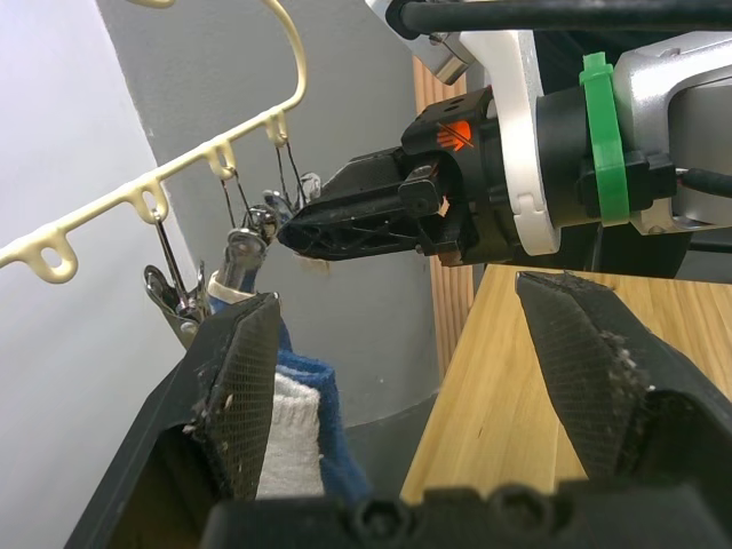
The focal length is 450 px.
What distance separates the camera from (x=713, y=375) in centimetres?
36.9

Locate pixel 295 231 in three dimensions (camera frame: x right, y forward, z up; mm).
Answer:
(-29, 179, 17)

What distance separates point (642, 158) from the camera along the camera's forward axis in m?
0.13

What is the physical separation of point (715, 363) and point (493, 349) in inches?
7.20

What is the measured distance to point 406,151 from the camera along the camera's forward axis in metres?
0.16

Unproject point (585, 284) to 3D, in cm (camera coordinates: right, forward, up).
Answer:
(4.2, 8.7, -0.2)

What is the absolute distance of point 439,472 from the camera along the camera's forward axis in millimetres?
323

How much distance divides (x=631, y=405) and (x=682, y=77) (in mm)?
109

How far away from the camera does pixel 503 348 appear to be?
42.6 centimetres

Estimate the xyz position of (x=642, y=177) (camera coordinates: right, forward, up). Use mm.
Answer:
(79, 130, 28)

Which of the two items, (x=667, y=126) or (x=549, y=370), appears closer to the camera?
(x=549, y=370)

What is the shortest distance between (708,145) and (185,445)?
152mm

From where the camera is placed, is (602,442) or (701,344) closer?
(602,442)

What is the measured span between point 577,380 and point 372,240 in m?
0.10

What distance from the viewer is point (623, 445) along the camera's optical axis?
66mm

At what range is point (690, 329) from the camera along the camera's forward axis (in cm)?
41.8

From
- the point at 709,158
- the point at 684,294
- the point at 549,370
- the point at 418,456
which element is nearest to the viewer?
the point at 549,370

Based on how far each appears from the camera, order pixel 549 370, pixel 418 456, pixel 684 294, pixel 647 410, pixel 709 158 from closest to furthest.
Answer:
pixel 647 410 < pixel 549 370 < pixel 709 158 < pixel 418 456 < pixel 684 294

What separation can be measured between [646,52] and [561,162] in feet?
0.13

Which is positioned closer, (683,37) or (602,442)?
(602,442)

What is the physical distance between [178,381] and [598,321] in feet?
0.22

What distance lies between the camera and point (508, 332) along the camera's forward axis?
0.45 meters

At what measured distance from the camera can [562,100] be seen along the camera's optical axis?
0.14 m
